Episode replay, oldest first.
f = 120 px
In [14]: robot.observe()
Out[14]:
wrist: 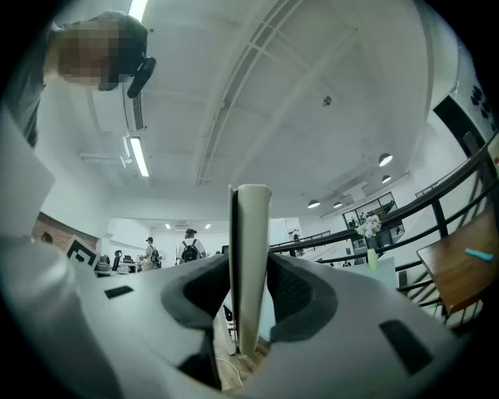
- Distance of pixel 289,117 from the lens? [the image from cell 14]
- About 7.6 feet.
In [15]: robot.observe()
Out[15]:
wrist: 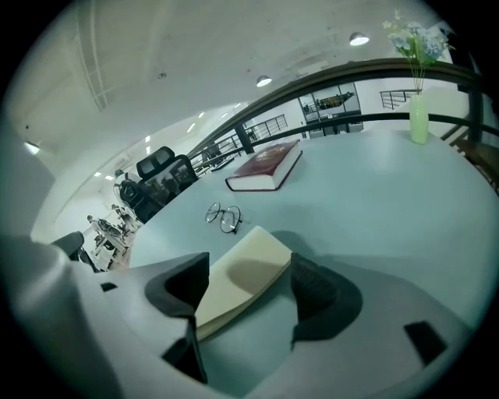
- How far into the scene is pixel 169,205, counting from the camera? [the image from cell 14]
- About 10.5 feet.
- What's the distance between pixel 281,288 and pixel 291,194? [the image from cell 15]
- About 0.5 feet.
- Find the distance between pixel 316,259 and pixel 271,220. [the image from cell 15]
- About 0.3 feet.
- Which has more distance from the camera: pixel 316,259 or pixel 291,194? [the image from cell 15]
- Pixel 291,194.
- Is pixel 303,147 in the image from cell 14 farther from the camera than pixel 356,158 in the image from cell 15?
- Yes.
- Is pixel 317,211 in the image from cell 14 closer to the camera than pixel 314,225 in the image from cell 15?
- No.
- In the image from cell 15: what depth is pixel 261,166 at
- About 0.9 feet.
